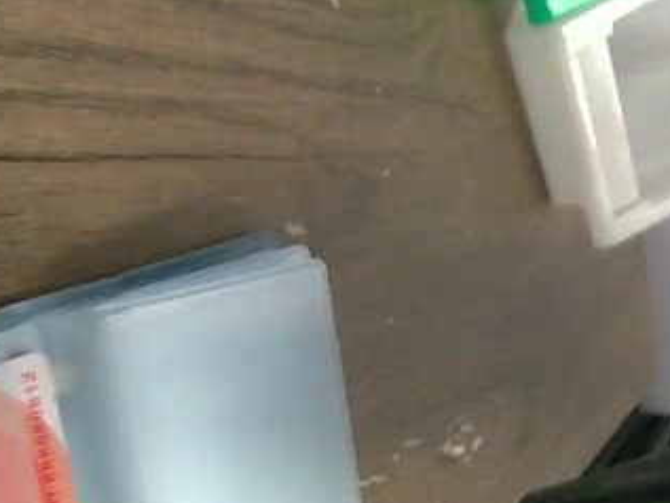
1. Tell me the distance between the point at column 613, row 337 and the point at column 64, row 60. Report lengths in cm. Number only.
46
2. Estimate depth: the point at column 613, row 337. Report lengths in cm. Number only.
55
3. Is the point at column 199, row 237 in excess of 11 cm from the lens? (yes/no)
yes
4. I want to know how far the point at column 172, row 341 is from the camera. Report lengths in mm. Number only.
154
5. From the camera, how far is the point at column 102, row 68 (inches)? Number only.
7
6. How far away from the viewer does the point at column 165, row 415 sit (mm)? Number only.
153
